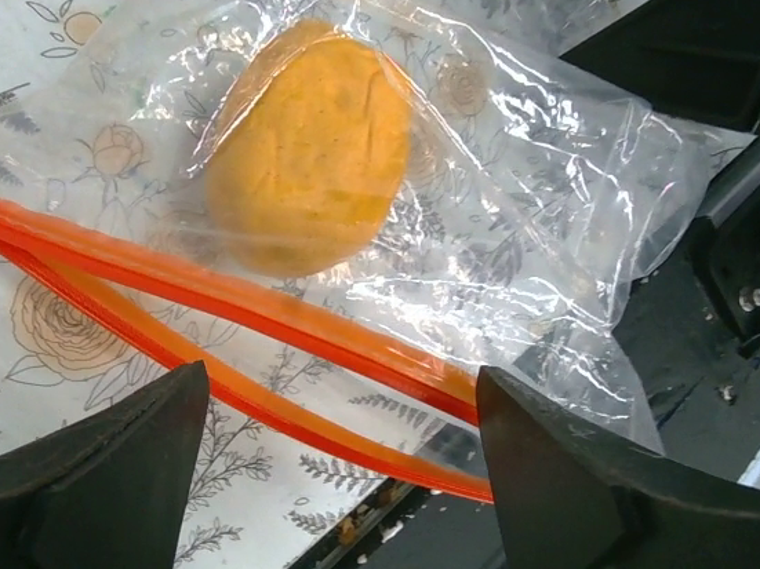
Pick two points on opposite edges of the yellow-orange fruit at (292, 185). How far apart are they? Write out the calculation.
Real size ≈ 8.0 cm
Endpoints: (252, 271), (361, 43)
Apparent size = √((361 − 252)² + (271 − 43)²) = 253 px
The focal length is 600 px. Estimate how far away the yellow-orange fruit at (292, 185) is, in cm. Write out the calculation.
Depth = focal length × real size ÷ apparent size = 600 × 8.0 ÷ 253 = 19.0 cm
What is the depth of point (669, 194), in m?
0.314
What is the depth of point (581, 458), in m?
0.087
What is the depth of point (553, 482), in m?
0.095
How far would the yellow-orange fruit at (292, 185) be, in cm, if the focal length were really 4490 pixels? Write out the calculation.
Depth = focal length × real size ÷ apparent size = 4490 × 8.0 ÷ 253 = 142.0 cm
